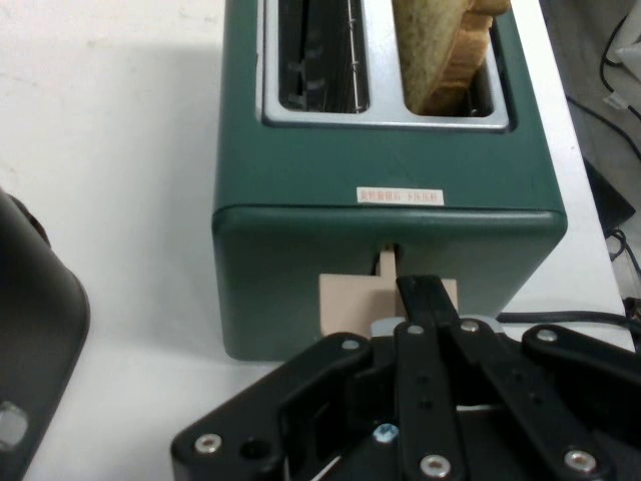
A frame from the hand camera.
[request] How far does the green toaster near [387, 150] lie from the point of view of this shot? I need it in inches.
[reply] ~8.5 in
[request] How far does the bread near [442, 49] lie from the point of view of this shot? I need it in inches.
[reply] ~9.5 in
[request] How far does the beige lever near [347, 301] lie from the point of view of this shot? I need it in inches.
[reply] ~8.3 in
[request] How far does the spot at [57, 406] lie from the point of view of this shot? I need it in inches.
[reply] ~12.4 in
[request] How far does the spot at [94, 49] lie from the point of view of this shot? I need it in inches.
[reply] ~17.3 in
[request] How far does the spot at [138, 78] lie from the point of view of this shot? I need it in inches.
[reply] ~16.9 in
